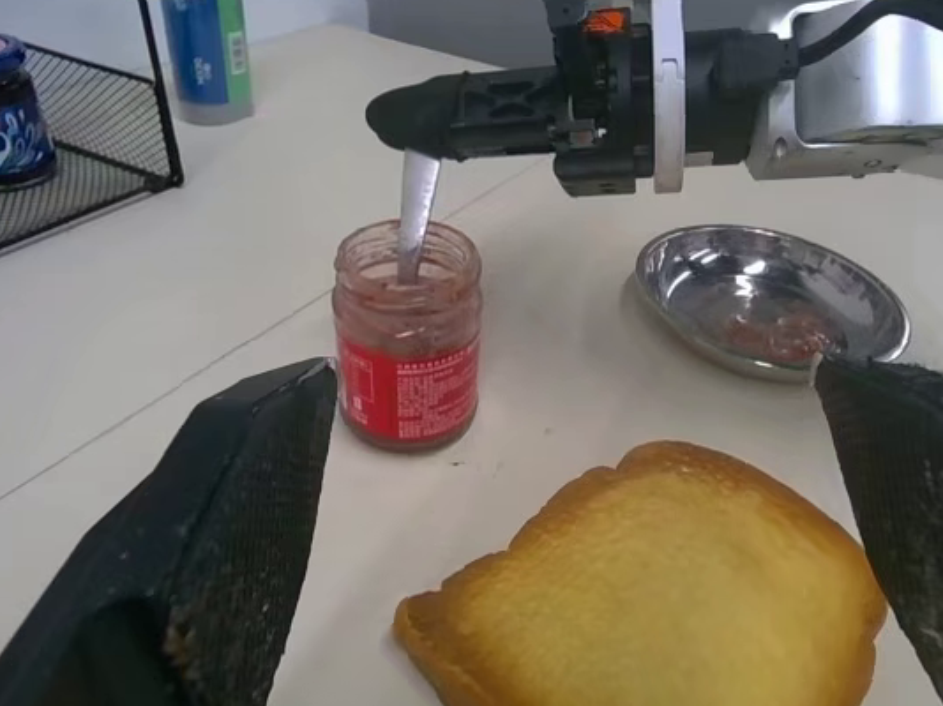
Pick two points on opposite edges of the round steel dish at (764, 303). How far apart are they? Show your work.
True size ≈ 13.4 cm
Endpoints: (636, 261), (902, 349)
Apparent size = √((902 - 636)² + (349 - 261)²) = 280 px
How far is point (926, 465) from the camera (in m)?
0.07
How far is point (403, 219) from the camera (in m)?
0.26
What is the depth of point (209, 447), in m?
0.07
